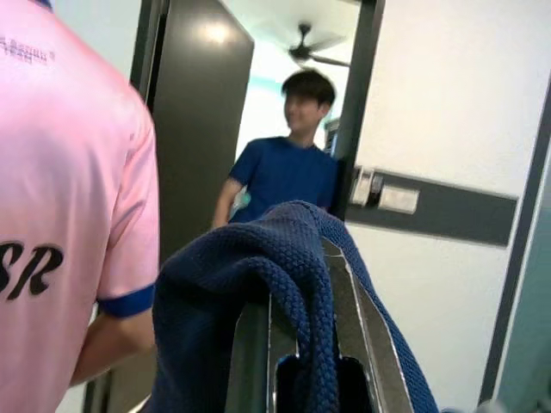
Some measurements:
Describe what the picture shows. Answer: A dark blue knit cloth hangs over the gripper in the foreground, with a person in a pink shirt on the left and a smiling person in a blue shirt standing in a doorway behind.
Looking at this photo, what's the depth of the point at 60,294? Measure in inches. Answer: 15.7
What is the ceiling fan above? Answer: The person in the doorway
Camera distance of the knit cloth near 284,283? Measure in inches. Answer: 2.8
